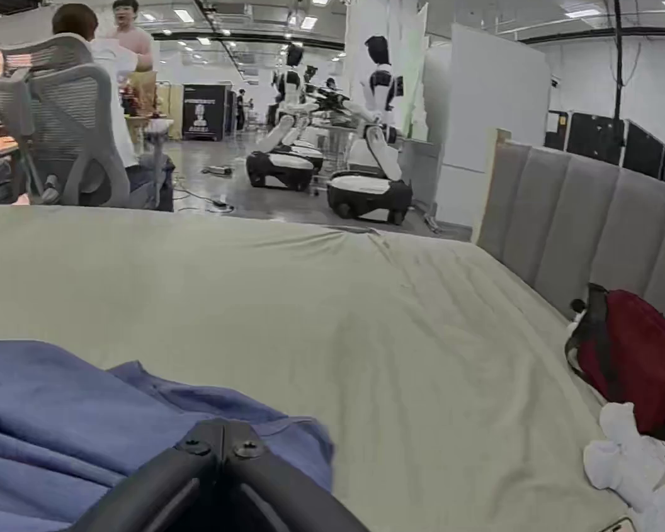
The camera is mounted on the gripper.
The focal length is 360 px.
(1) From where this photo was taken, how far away is pixel (29, 223)?
Solution: 0.7 m
(2) Distance of pixel (374, 65) relative to pixel (29, 223)?
Solution: 2.8 m
(3) How far back from the lens is pixel (295, 94)?
Solution: 3.3 m
(4) Depth ordering question: pixel (460, 177) in front of pixel (249, 49) relative to the camera?
Solution: Yes
(5) Which is nearer to the camera, would you say: pixel (374, 65) or pixel (153, 413)?
Solution: Pixel (153, 413)
